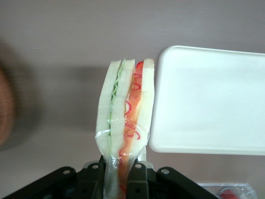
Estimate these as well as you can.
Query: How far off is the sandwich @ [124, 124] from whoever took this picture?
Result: 0.133 meters
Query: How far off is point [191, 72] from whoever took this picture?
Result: 0.371 meters
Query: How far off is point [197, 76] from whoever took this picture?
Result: 0.376 meters
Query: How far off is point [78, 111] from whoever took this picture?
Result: 0.388 meters
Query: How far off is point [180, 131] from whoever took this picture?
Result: 0.420 meters
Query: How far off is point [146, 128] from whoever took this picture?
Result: 0.134 meters
